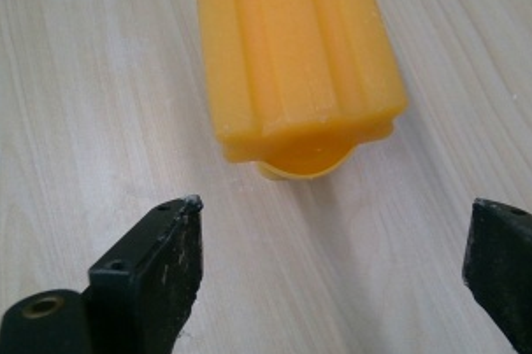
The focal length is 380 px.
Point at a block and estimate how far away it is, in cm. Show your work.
Position in the image: (299, 70)
Edge pixels: (205, 84), (395, 64)
Apparent size = sqrt((395 - 205)^2 + (84 - 64)^2) = 191 px
Physical size ≈ 7.1 cm
Depth = focal length * physical size / apparent size = 380 * 7.1 / 191 = 14.1 cm
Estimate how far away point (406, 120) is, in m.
0.229
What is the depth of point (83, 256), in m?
0.206
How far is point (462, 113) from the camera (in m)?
0.230
